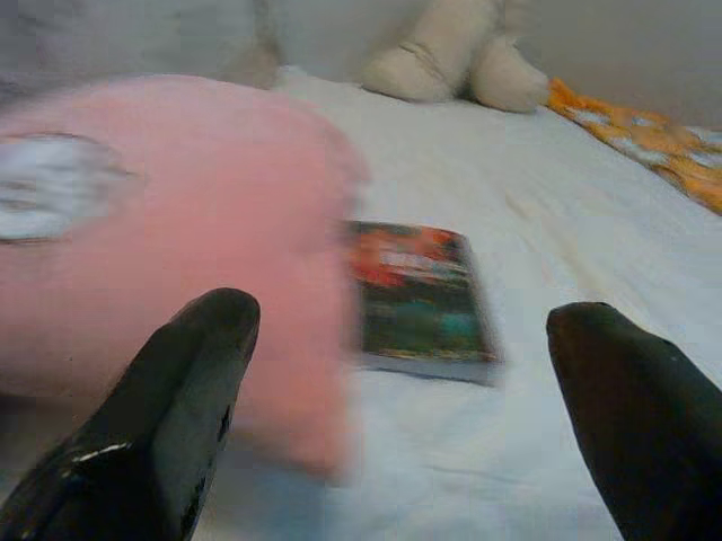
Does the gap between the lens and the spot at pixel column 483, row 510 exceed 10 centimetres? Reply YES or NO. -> YES.
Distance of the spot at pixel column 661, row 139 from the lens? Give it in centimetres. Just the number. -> 114.1
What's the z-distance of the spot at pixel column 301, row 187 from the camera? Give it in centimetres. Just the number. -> 31.8
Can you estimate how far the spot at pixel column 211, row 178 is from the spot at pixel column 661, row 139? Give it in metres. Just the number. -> 1.236
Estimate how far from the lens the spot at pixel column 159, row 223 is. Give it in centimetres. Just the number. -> 23.6
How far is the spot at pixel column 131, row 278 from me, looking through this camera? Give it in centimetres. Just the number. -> 21.3
